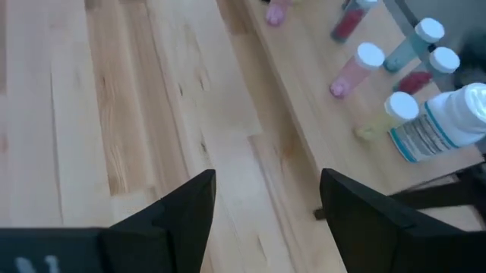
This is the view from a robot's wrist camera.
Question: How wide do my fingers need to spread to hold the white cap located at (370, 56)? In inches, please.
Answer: I'd say 1.0 in.

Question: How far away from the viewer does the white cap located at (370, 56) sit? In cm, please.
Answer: 22.2 cm or so.

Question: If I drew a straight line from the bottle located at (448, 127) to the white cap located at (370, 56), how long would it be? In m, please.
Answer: About 0.090 m, straight-line.

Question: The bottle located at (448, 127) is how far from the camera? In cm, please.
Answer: Somewhere near 20.8 cm.

